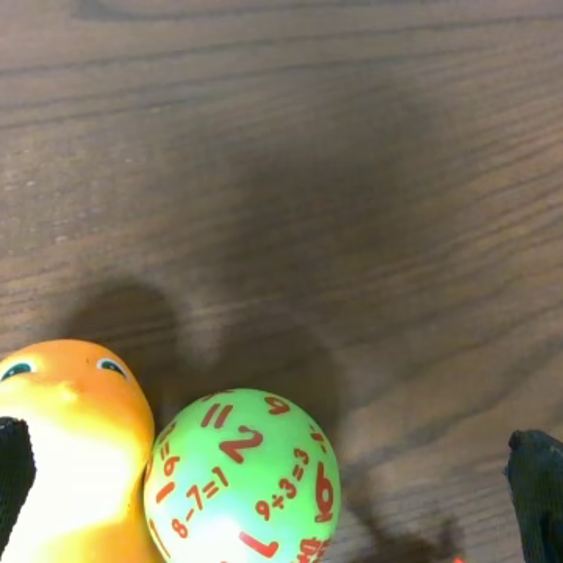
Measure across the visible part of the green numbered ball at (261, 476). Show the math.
Physical span ~ 6.1 cm
Opposite edges: (146, 476), (338, 476)
Apparent span = 338 - 146 = 192 px
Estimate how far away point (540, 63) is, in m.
0.253
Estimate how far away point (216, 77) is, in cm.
25.2
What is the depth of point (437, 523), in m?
0.202
